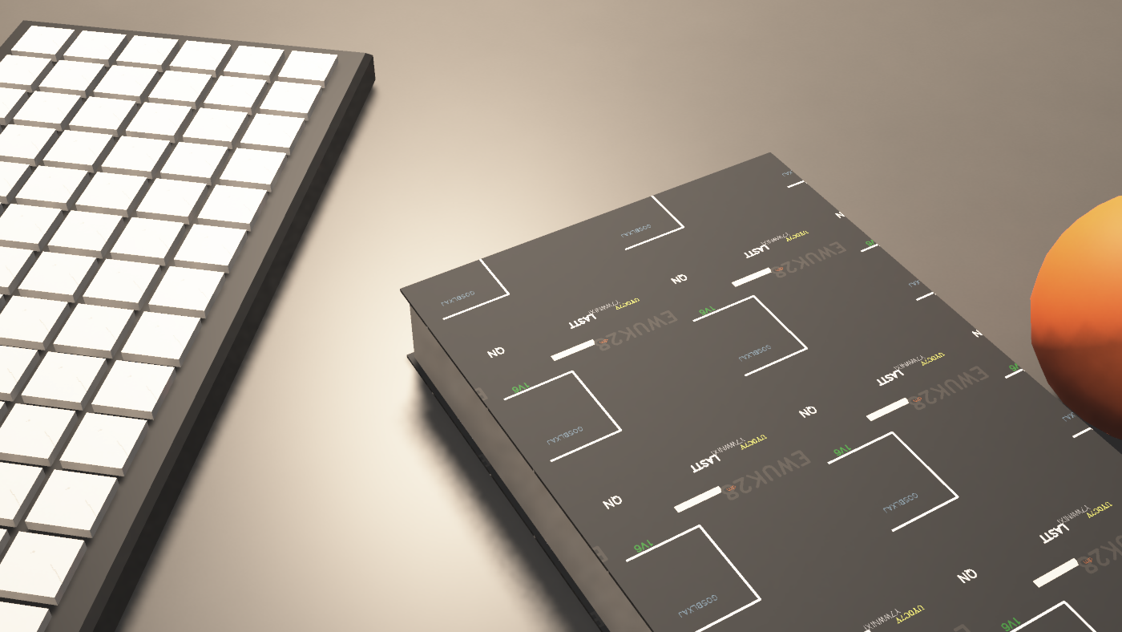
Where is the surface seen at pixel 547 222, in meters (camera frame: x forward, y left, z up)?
(0.426, 0.004, 0.029)

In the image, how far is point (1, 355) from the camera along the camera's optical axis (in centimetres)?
35.8

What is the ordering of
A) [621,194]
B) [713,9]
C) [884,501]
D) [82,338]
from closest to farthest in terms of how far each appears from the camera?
[884,501] → [82,338] → [621,194] → [713,9]

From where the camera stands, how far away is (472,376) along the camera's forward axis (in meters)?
0.34

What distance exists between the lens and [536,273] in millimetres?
369

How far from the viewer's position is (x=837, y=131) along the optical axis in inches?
18.20

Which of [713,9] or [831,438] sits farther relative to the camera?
[713,9]

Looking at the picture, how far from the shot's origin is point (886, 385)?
13.35 inches

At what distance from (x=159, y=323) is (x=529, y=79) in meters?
0.17

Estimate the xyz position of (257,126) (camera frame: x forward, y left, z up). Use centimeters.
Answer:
(43.4, 9.7, 6.1)

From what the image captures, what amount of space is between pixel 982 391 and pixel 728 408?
64mm

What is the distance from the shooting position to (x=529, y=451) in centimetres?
32.3

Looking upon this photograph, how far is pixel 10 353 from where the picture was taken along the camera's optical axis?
14.11 inches

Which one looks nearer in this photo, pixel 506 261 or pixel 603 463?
pixel 603 463

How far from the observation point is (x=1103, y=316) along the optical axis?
0.33m

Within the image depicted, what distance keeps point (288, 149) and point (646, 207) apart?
117 millimetres

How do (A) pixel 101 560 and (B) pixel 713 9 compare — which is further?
(B) pixel 713 9

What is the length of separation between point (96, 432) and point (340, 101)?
0.15 m

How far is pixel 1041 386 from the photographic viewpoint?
339 millimetres

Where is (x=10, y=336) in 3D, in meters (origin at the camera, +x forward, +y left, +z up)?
(0.363, 0.147, -0.005)

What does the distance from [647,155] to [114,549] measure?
218mm

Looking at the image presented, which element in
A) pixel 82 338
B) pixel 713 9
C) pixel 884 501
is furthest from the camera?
pixel 713 9

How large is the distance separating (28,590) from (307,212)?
0.15 m
